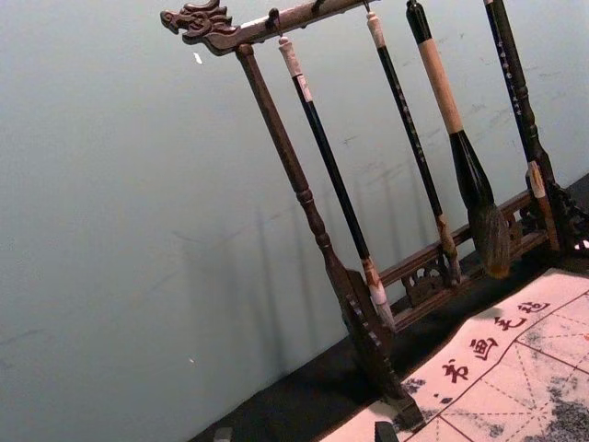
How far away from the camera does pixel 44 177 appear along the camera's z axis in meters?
0.312

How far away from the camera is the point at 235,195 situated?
0.370 m

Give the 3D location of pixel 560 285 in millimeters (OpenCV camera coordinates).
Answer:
(217, 58, 295)

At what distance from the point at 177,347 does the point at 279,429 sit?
0.132 meters

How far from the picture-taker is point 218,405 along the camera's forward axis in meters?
0.376

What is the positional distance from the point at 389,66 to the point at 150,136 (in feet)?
0.724

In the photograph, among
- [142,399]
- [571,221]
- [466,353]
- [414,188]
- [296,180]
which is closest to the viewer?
[296,180]

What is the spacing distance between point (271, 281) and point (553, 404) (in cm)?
25.2

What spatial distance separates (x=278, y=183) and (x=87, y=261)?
7.69 inches

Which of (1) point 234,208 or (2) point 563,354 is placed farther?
(1) point 234,208

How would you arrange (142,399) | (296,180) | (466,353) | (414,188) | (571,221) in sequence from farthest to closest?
(414,188) → (142,399) → (571,221) → (466,353) → (296,180)

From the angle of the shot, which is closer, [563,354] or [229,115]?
[563,354]

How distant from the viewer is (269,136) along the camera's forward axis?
375mm

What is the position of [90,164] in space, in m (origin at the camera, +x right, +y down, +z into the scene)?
(-0.184, -0.046, 0.323)

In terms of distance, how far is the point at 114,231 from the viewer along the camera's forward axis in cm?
33.6

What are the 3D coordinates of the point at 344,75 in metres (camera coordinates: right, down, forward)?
(0.053, -0.152, 0.393)

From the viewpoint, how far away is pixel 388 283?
290 mm

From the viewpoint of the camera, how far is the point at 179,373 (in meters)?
0.361

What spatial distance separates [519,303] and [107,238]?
0.365 metres

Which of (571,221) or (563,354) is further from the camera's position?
(571,221)

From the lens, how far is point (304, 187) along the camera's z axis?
249 millimetres

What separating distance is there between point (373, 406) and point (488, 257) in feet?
0.474

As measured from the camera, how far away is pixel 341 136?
1.301ft
